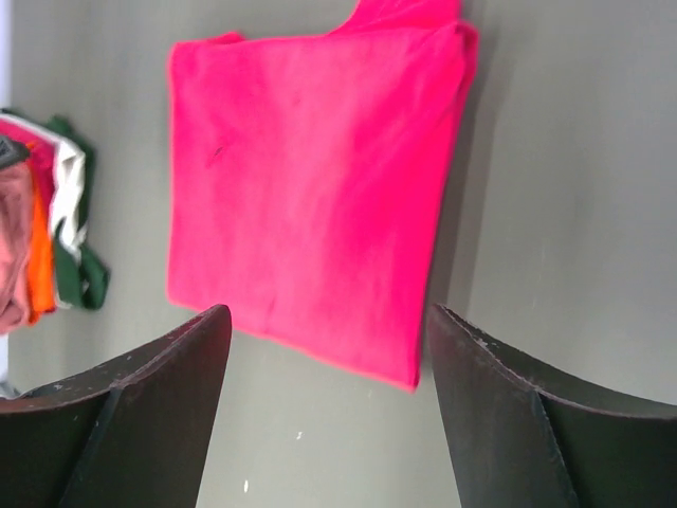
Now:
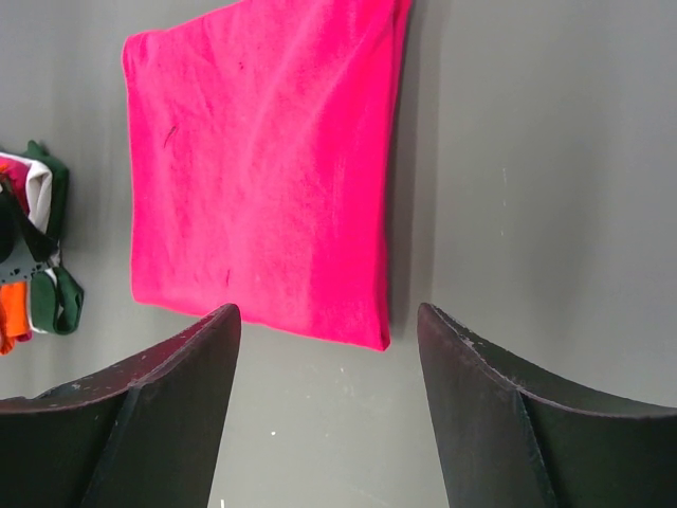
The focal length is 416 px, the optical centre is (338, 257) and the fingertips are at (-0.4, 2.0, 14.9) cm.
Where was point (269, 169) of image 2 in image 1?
[320, 211]
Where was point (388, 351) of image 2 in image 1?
[416, 386]
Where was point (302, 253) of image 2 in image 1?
[348, 299]
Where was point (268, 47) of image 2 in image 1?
[327, 90]
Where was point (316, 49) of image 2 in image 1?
[379, 109]
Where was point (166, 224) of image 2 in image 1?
[208, 238]
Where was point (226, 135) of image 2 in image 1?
[277, 166]
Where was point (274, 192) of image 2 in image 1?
[324, 234]
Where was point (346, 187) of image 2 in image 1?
[396, 248]
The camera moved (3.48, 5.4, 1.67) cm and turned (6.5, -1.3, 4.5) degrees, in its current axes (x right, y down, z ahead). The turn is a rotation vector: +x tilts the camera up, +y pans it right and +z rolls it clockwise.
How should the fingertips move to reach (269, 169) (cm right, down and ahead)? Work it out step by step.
In image 1: (320, 211)
Lens distortion: small
With the camera's turn undone = (320, 211) rotated by (-6.5, 1.3, -4.5) degrees = (328, 260)
Shift in y = 260 - 169 = 91 px
Pixels from centre = 260 - 257 = 3 px
Depth = (focal length * move down - pixels from centre * move ahead) / shift = (416 * 5.4 - 3 * 1.67) / 91 = (2246.4 - 5.01) / 91 = 2241.39 / 91 = 24.6 cm
Right of the camera = (x - centre x) * depth / focal length = (269 - 338) * 24.6 / 416 = -4.1 cm
Down from the camera = (y - centre y) * depth / focal length = (169 - 257) * 24.6 / 416 = -5.2 cm
From the fingertips = (right, down, depth) - fingertips = (-4.1, -5.2, 24.6) - (-0.4, 2.0, 14.9) = (-3.7, -7.2, 9.7) cm
Between the fingers? no
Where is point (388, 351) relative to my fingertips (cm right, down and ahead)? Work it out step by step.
In image 1: (416, 386)
Lens distortion: small
With the camera's turn undone = (416, 386) rotated by (-6.5, 1.3, -4.5) degrees = (442, 433)
Shift in y = 433 - 351 = 82 px
Pixels from centre = 433 - 257 = 176 px
Depth = (focal length * move down - pixels from centre * move ahead) / shift = (416 * 5.4 - 176 * 1.67) / 82 = (2246.4 - 293.92) / 82 = 1952.48 / 82 = 23.8 cm
Right of the camera = (x - centre x) * depth / focal length = (388 - 338) * 23.8 / 416 = 2.9 cm
Down from the camera = (y - centre y) * depth / focal length = (351 - 257) * 23.8 / 416 = 5.4 cm
From the fingertips = (right, down, depth) - fingertips = (2.9, 5.4, 23.8) - (-0.4, 2.0, 14.9) = (3.3, 3.4, 8.9) cm
Between the fingers? no
